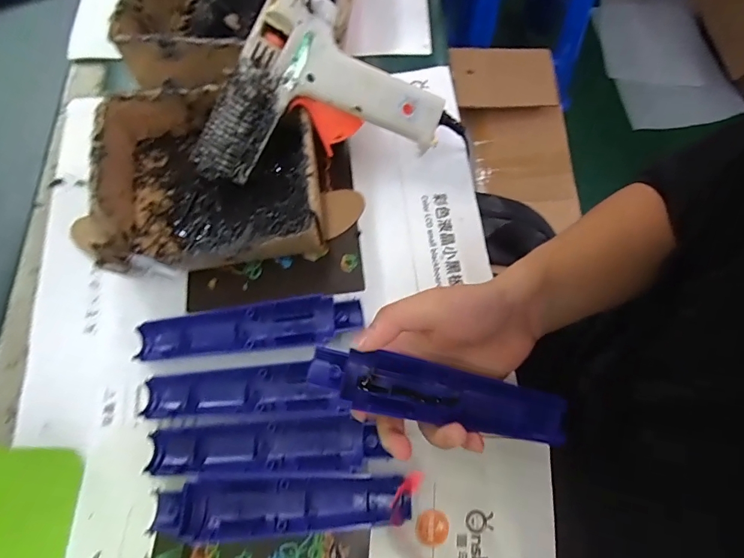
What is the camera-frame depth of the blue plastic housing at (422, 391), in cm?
29.6
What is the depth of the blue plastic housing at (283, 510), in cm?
30.8
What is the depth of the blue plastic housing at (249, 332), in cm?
35.1
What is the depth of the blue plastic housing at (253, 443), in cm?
32.0
